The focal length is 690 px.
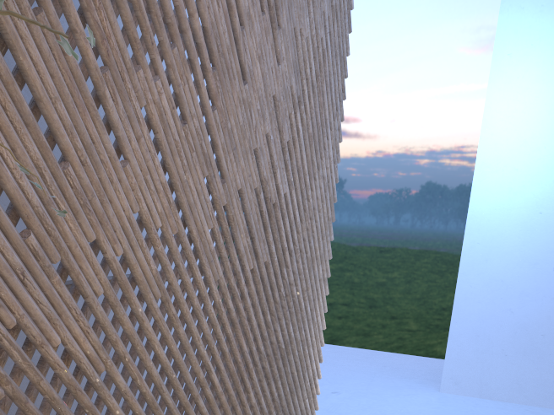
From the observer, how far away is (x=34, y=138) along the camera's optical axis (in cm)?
182

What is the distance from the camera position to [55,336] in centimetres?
183

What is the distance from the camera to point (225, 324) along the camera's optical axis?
303 centimetres

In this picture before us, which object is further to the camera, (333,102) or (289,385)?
(333,102)

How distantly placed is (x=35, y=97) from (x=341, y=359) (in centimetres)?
937

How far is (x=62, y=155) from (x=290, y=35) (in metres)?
1.94

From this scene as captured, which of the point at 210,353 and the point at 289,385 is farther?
the point at 289,385

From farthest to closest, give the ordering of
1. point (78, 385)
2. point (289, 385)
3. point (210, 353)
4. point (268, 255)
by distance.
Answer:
1. point (289, 385)
2. point (268, 255)
3. point (210, 353)
4. point (78, 385)

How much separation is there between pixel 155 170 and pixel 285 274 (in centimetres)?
157

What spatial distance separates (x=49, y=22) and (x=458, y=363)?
776 centimetres

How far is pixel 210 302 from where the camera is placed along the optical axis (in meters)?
2.84

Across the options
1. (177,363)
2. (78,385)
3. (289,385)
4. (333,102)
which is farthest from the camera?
(333,102)

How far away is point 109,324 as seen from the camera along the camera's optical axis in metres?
2.09

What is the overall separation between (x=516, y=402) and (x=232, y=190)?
264 inches

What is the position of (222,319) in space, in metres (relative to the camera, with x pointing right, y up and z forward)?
(-0.23, -0.43, 3.01)

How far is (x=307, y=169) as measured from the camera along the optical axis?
13.8 ft

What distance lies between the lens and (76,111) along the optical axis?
1.98m

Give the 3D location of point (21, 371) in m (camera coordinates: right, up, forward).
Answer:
(-0.65, -0.38, 1.78)

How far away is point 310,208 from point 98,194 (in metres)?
2.30

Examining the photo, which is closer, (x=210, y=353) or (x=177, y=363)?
(x=177, y=363)

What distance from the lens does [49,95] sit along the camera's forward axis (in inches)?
74.5

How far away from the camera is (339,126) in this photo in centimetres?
481

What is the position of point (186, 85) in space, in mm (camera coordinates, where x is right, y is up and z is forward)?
(-291, 351, 2619)
